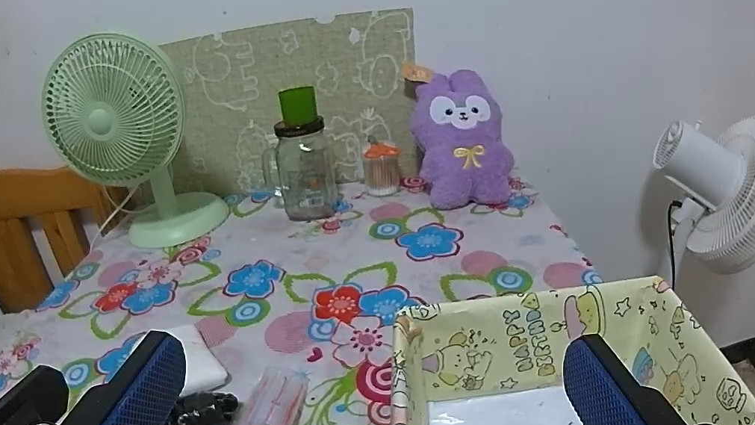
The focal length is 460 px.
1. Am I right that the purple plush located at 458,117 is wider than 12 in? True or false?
false
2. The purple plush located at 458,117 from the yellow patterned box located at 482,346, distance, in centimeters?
about 42.9 cm
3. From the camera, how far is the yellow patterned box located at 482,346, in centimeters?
about 30.0 cm
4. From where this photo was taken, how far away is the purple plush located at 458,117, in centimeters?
about 66.1 cm
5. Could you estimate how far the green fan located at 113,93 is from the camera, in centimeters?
about 50.8 cm
